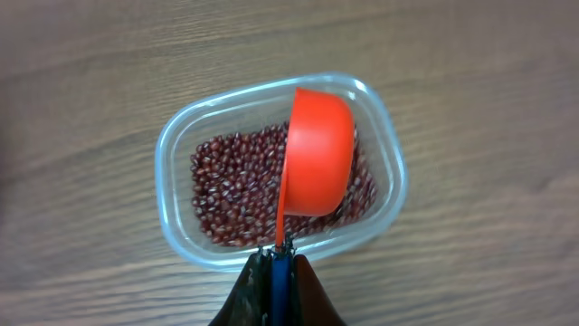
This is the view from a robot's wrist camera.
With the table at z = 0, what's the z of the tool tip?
The drop is 15.2 cm.

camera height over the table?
The camera is at 25.3 cm.

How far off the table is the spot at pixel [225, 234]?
Its height is 3.7 cm.

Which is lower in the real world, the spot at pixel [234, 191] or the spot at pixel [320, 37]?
It's the spot at pixel [320, 37].

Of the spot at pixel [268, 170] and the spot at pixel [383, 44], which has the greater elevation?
The spot at pixel [268, 170] is higher.

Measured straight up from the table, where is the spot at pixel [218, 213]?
It's 3.7 cm up.

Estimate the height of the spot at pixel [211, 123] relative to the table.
It's 5.8 cm up.

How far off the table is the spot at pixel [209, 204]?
Its height is 3.8 cm.

